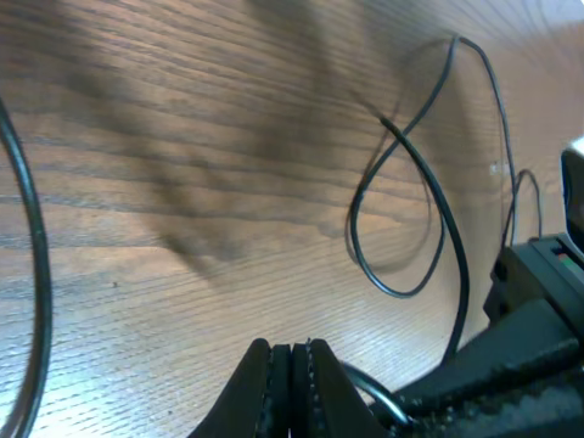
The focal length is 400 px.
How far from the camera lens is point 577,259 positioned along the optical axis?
0.449 ft

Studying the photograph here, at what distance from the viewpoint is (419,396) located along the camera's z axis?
0.392 ft

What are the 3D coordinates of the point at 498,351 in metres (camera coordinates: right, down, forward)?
(0.063, 0.040, 0.120)

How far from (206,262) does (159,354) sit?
48mm

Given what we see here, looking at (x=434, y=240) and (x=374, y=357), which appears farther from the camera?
(x=434, y=240)

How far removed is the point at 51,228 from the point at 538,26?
2.239 ft

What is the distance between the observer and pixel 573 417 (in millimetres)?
102

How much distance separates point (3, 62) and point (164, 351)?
13.4cm

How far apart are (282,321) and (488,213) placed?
34.8 centimetres

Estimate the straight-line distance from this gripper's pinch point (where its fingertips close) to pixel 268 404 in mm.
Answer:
28

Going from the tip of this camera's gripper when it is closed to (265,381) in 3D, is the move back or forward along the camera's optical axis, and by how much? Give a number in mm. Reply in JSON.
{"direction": "back", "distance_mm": 25}

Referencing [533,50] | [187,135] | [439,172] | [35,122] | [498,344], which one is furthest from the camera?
[533,50]

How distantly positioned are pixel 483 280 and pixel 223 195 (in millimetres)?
402

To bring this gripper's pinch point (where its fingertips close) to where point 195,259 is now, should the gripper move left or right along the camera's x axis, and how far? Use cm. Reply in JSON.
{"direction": "left", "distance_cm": 4.6}

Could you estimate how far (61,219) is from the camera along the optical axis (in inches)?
5.93

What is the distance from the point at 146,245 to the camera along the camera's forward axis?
0.577ft

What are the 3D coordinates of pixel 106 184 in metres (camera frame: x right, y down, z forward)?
(-0.076, -0.014, 0.161)

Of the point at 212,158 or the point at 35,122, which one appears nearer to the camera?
the point at 35,122

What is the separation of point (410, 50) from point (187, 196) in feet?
0.780

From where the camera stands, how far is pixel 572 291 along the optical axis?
0.126 metres

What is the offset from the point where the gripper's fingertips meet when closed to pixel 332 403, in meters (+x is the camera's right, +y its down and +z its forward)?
(0.008, -0.005, -0.033)

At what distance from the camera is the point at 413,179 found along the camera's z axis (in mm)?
342

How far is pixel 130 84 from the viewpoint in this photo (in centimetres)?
16.6

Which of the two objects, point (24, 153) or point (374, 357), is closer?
point (24, 153)

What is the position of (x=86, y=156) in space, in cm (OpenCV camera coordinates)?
(-8.1, -2.5, 15.5)

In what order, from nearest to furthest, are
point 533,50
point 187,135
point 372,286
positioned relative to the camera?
point 187,135
point 372,286
point 533,50

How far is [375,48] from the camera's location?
289 mm
